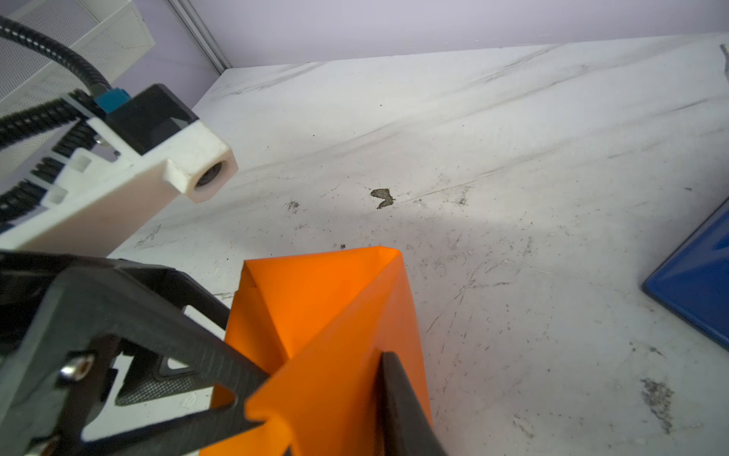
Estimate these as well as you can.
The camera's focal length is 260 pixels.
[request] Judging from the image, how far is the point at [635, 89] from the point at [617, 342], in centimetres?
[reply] 26.1 cm.
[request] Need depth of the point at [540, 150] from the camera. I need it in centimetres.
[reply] 27.5 cm.
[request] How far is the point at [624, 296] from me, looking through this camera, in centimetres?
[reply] 19.5 cm.
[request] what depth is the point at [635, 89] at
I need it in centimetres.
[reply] 27.8 cm.
